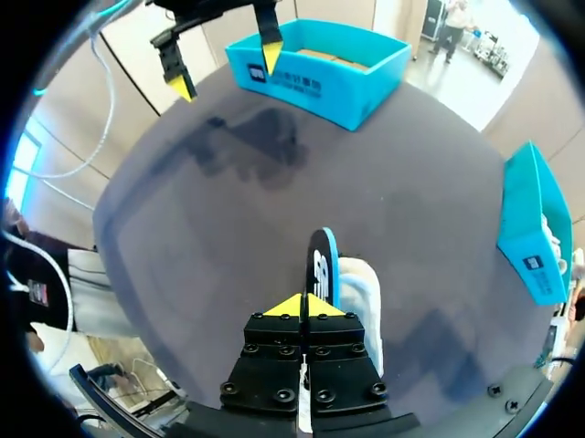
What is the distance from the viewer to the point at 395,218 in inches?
11.59

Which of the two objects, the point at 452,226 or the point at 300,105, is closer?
the point at 452,226

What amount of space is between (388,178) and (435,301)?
23.3cm

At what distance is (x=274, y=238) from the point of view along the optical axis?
0.297 metres

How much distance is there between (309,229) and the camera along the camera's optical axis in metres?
0.298

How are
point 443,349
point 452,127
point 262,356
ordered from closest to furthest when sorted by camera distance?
point 262,356, point 443,349, point 452,127

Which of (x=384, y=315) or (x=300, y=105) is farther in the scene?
(x=300, y=105)

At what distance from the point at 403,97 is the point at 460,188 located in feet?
0.921

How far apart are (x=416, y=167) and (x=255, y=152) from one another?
315 millimetres

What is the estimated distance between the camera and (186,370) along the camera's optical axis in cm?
23.5

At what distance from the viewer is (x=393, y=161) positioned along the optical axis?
1.060ft

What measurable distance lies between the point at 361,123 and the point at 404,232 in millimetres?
236

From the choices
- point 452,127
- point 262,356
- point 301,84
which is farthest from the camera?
point 452,127

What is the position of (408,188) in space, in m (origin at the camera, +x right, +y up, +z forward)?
(0.185, 0.065, 0.307)

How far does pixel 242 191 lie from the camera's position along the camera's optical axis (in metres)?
0.324

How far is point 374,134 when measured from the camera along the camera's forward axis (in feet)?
1.124

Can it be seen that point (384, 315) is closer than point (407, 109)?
Yes

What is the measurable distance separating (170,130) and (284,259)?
0.491m

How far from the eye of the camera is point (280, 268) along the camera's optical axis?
11.19 inches

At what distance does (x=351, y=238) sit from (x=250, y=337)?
9.60 inches

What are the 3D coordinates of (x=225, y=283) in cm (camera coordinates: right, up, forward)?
(-12.8, -9.5, 28.2)

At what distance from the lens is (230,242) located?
0.984 ft

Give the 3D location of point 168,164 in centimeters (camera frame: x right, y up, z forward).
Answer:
(-32.9, 14.5, 36.3)
